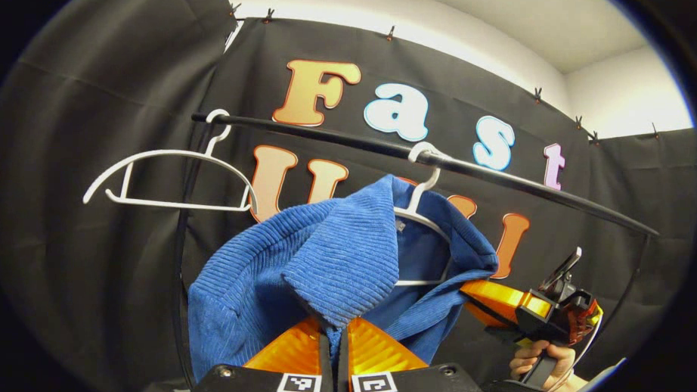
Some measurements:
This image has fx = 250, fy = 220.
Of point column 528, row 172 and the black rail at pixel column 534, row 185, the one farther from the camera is point column 528, row 172.
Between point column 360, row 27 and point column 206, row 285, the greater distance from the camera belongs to point column 360, row 27.
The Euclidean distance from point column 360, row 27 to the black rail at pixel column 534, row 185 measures 101.4 cm.
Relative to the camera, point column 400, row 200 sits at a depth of 26.4 cm.
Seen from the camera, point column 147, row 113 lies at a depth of 48.6 cm.
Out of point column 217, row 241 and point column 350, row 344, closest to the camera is point column 350, row 344.
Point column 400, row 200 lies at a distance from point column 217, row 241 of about 82.8 cm.
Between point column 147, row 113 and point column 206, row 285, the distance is 69.4 cm.
